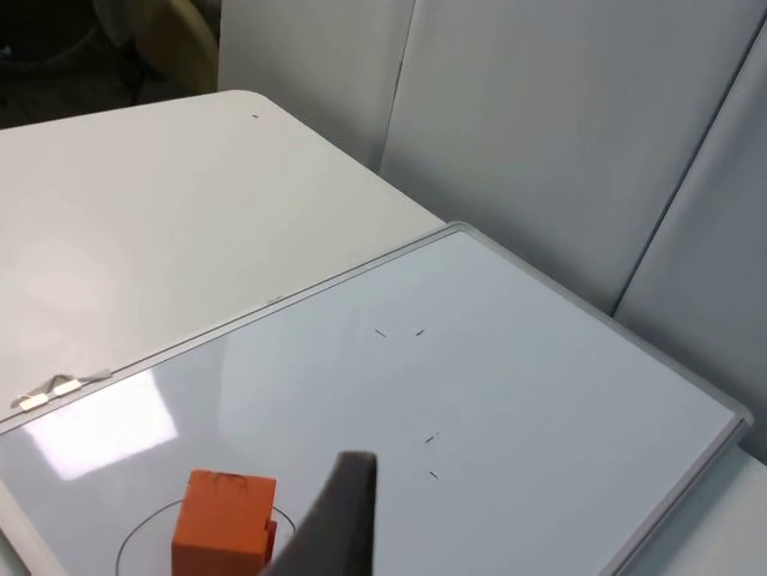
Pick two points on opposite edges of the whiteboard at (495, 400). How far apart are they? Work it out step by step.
Actual span ≈ 61.4 cm
Edge pixels: (74, 400), (729, 400)
Apparent span = 729 - 74 = 655 px
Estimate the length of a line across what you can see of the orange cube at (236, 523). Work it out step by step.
Actual span ≈ 5.6 cm
Edge pixels: (176, 523), (275, 523)
Apparent span = 275 - 176 = 99 px
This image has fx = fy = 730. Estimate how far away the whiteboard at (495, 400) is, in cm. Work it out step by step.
Depth = focal length * actual span / apparent span = 730 * 61.4 / 655 = 68.4 cm
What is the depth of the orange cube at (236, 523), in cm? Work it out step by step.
Depth = focal length * actual span / apparent span = 730 * 5.6 / 99 = 41.3 cm
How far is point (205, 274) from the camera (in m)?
0.747
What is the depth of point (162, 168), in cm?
88.4
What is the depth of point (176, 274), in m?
0.738
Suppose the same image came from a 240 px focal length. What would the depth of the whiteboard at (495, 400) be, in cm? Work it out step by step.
Depth = focal length * actual span / apparent span = 240 * 61.4 / 655 = 22.5 cm
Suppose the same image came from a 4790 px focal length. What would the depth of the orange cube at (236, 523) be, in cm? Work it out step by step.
Depth = focal length * actual span / apparent span = 4790 * 5.6 / 99 = 270.9 cm
